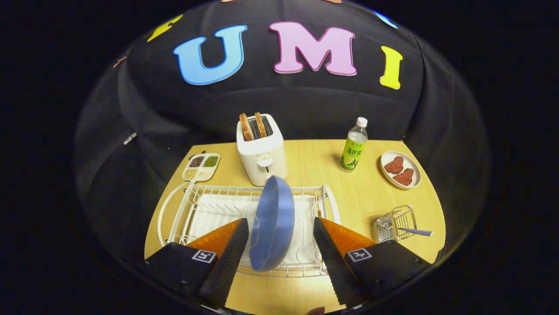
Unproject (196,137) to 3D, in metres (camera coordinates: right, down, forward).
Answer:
(-0.461, -0.156, 0.653)

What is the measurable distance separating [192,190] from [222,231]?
35.6cm

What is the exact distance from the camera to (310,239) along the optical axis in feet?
1.007

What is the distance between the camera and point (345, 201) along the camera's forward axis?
395 millimetres

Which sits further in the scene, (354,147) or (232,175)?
(232,175)

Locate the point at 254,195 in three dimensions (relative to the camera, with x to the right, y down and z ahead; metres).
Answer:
(-0.086, 0.109, 0.409)

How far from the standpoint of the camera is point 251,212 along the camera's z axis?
1.204ft

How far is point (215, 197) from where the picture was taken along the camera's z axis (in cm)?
40.5

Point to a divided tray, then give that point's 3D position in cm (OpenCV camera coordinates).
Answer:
[201,166], at (-32.0, 1.5, 50.0)

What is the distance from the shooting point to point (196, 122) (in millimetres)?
585

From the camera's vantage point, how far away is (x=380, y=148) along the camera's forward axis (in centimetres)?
55.9

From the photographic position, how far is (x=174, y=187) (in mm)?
443

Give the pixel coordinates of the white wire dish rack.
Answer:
(192, 210)

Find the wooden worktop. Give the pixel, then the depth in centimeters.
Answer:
(371, 192), 40.5 centimeters

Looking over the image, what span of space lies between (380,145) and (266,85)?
0.603m

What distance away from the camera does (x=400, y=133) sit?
687 mm

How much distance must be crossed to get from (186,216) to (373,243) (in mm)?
485

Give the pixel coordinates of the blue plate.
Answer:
[273,223]

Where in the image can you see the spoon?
(417, 232)

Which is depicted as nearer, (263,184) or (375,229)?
(375,229)

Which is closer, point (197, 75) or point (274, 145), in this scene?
point (274, 145)

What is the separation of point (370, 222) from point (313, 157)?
1.124ft

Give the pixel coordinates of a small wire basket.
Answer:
[395, 223]
